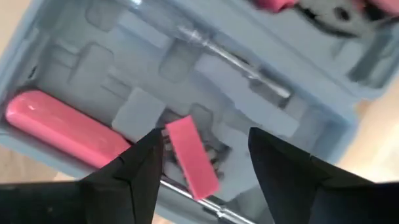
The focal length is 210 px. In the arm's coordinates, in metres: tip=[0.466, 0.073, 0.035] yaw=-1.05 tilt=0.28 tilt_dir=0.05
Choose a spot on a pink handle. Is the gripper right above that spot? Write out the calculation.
Pink handle: pixel (65, 130)
Going straight down, the gripper lands at: (195, 125)
Gap right in the image: about -0.082 m
Gap up in the image: about 0.001 m
Image right, in the arm's axes = (cos(yaw), sin(yaw)) = (cos(-1.05), sin(-1.05)) = (0.498, -0.867)
Image up, in the arm's axes = (-sin(yaw), cos(yaw)) = (0.867, 0.498)
Move = gap right * image right + gap up * image up = -0.082 * (0.498, -0.867) + 0.001 * (0.867, 0.498) = (-0.040, 0.072) m
New position = tip + move = (0.466, 0.073) + (-0.040, 0.072) = (0.426, 0.145) m
Length of the move = sqrt((-0.040)^2 + 0.072^2) = 0.082 m
Lined up (within 0.02 m)? 0.082 >= 0.02, so no
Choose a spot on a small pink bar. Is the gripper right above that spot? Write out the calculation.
Small pink bar: pixel (190, 154)
Going straight down, the gripper lands at: (195, 125)
Gap right in the image: about -0.006 m
Gap up in the image: about -0.015 m
Image right, in the arm's axes = (cos(yaw), sin(yaw)) = (cos(-1.05), sin(-1.05)) = (0.498, -0.867)
Image up, in the arm's axes = (-sin(yaw), cos(yaw)) = (0.867, 0.498)
Move = gap right * image right + gap up * image up = -0.006 * (0.498, -0.867) + (-0.015) * (0.867, 0.498) = (-0.016, -0.002) m
New position = tip + move = (0.466, 0.073) + (-0.016, -0.002) = (0.450, 0.071) m
Length of the move = sqrt((-0.016)^2 + (-0.002)^2) = 0.016 m
Lined up (within 0.02 m)? 0.016 < 0.02, so yes
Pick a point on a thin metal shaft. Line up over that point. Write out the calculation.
Thin metal shaft: pixel (231, 57)
Going straight down, the gripper lands at: (195, 125)
Gap right in the image: about 0.022 m
Gap up in the image: about 0.047 m
Image right, in the arm's axes = (cos(yaw), sin(yaw)) = (cos(-1.05), sin(-1.05)) = (0.498, -0.867)
Image up, in the arm's axes = (-sin(yaw), cos(yaw)) = (0.867, 0.498)
Move = gap right * image right + gap up * image up = 0.022 * (0.498, -0.867) + 0.047 * (0.867, 0.498) = (0.052, 0.004) m
New position = tip + move = (0.466, 0.073) + (0.052, 0.004) = (0.518, 0.077) m
Length of the move = sqrt(0.052^2 + 0.004^2) = 0.052 m
Lined up before the move (within 0.02 m)? 0.052 >= 0.02, so no
